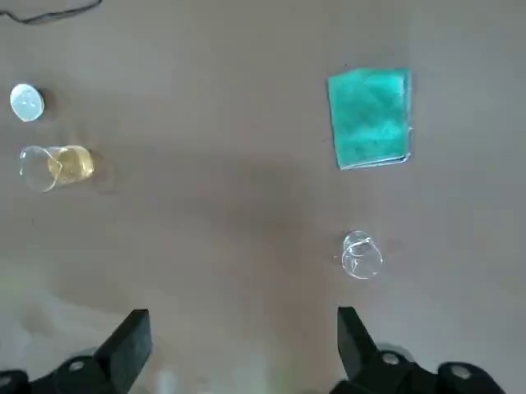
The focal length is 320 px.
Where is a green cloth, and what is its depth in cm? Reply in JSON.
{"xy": [370, 119], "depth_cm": 48.7}
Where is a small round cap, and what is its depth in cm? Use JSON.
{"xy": [27, 103], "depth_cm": 60.6}
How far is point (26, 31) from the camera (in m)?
0.59
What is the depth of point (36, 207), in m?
0.68
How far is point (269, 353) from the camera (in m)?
0.64
